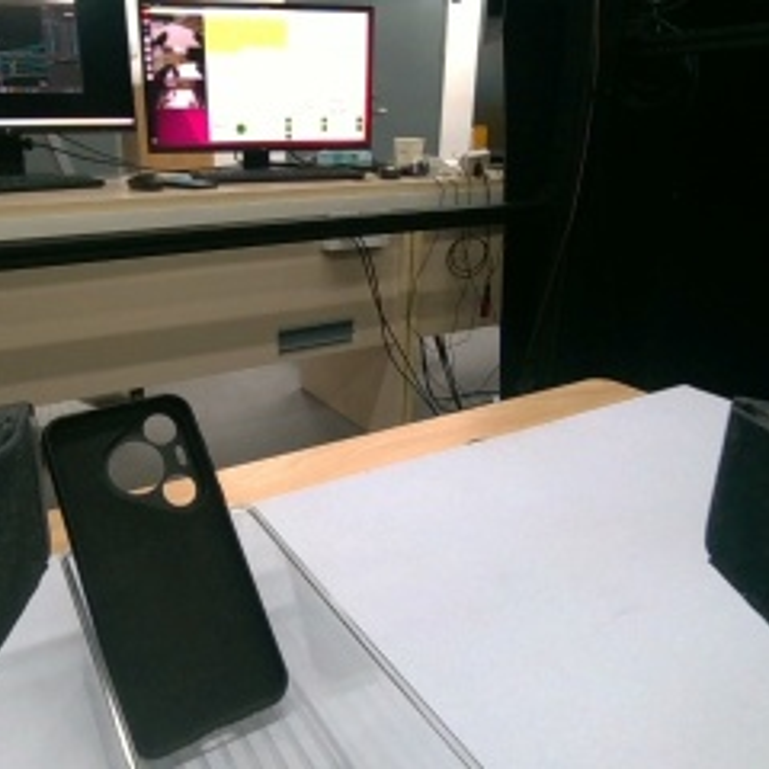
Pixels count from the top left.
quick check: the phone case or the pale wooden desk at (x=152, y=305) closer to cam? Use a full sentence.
Comparing the phone case with the pale wooden desk, the nearer to the camera is the phone case.

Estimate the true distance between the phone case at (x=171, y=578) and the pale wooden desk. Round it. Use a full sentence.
In the real scene, the phone case and the pale wooden desk are separated by 122 cm, point to point.

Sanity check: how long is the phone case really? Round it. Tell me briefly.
The estimated length of the phone case is 17 cm.

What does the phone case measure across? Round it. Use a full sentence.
From the image, the width of the phone case is estimated at 8 cm.

